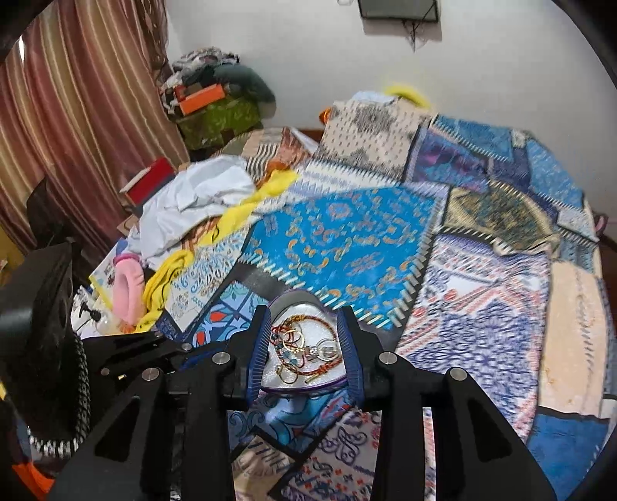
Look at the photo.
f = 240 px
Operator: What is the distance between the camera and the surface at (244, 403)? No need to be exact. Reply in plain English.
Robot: Roughly 6 centimeters.
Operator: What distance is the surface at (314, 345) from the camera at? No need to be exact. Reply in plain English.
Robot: Maybe 20 centimeters.
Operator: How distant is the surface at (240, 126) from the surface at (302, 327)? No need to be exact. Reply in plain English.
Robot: About 158 centimeters apart.
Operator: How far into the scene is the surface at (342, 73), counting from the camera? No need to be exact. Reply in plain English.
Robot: Its depth is about 109 centimeters.
